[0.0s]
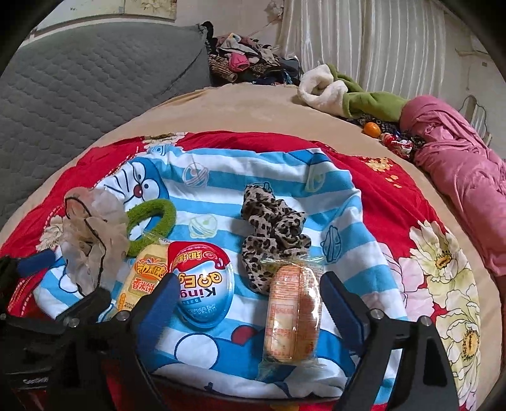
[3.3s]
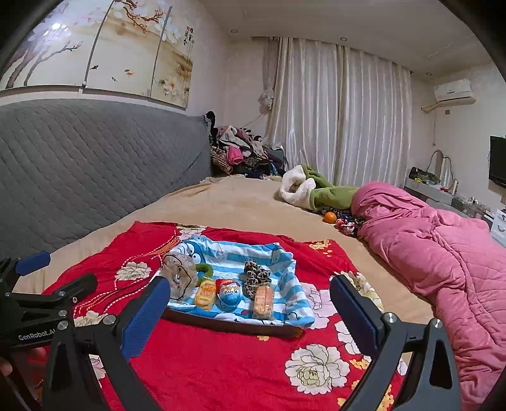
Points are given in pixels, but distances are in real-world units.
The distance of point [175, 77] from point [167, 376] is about 194.1 cm.
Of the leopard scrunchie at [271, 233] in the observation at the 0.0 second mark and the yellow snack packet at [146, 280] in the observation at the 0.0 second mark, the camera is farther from the leopard scrunchie.
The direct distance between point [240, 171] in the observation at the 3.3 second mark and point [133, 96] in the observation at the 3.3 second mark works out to 126.4 cm.
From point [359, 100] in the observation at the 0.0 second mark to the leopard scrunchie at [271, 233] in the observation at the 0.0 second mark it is 70.0 cm.
